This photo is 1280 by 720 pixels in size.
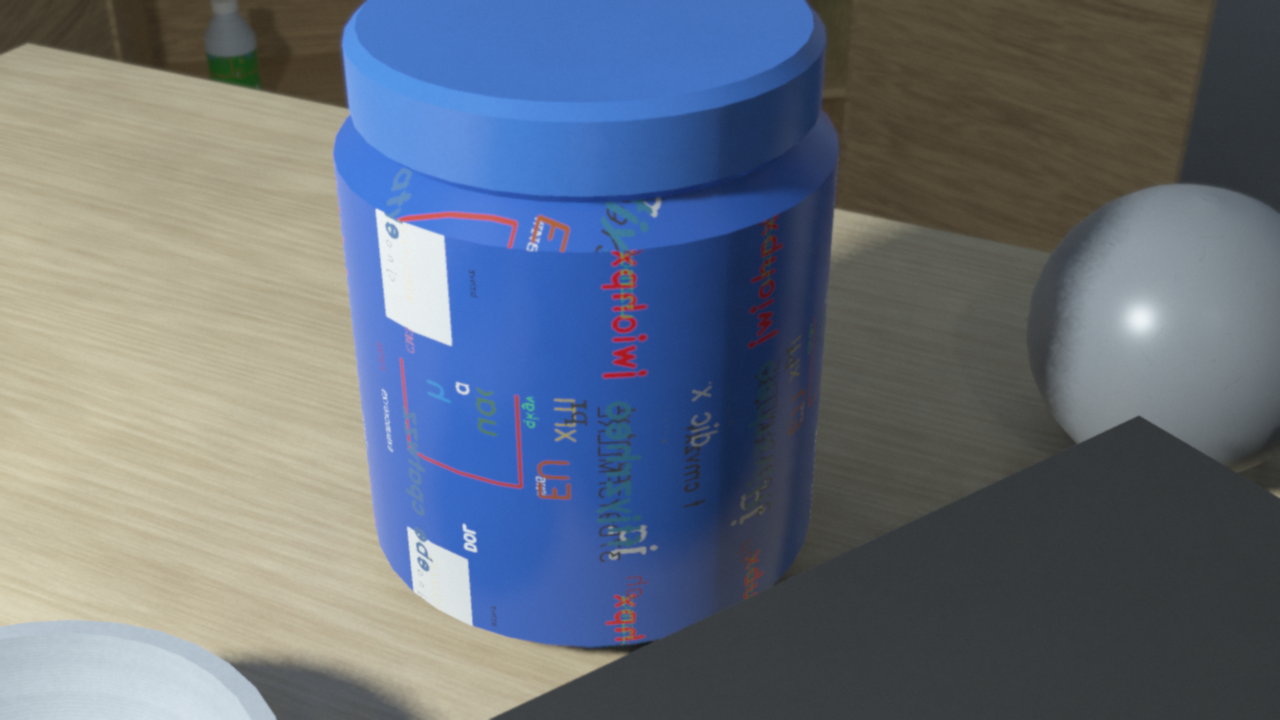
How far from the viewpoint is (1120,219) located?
0.279m

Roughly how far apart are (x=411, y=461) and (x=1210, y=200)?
0.494ft

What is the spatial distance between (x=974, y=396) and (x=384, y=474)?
13.4 centimetres

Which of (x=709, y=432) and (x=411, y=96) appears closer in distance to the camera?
(x=411, y=96)

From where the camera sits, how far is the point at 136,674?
227 millimetres

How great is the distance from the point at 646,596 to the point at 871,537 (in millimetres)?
57

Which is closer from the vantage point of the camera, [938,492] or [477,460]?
[477,460]

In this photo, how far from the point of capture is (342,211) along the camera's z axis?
9.32 inches

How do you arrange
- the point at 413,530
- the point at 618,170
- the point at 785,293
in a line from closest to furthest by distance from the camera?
1. the point at 618,170
2. the point at 785,293
3. the point at 413,530

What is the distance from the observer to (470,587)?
0.819 feet

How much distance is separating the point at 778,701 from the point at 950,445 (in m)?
0.127

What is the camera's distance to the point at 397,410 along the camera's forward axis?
0.241 m

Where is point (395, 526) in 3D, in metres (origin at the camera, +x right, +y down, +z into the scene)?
(-0.041, 0.028, 0.258)

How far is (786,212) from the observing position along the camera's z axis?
22.3 centimetres

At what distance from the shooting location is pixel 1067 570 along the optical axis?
216mm

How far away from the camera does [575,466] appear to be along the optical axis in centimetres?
23.1

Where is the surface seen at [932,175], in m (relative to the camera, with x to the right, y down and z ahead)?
(0.365, -0.230, 1.899)

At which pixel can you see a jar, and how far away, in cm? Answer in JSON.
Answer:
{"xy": [588, 302], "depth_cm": 21.5}
